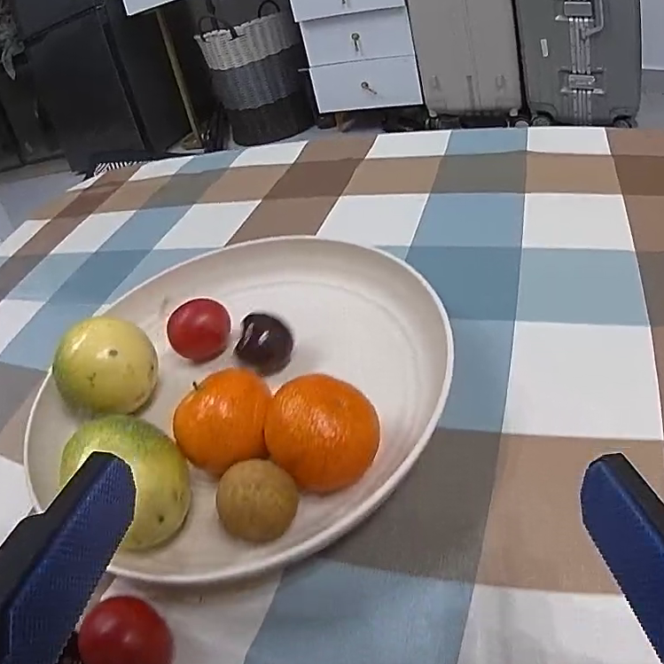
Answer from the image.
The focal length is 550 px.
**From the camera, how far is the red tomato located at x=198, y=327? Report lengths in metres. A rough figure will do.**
roughly 0.25 metres

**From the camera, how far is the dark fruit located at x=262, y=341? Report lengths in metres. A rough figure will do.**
roughly 0.24 metres

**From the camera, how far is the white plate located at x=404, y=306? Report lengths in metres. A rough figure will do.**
roughly 0.25 metres

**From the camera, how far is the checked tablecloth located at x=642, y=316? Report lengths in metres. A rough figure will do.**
roughly 0.23 metres

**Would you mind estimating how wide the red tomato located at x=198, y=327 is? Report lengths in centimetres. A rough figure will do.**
roughly 3 centimetres

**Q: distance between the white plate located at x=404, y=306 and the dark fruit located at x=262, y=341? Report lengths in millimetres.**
roughly 67 millimetres

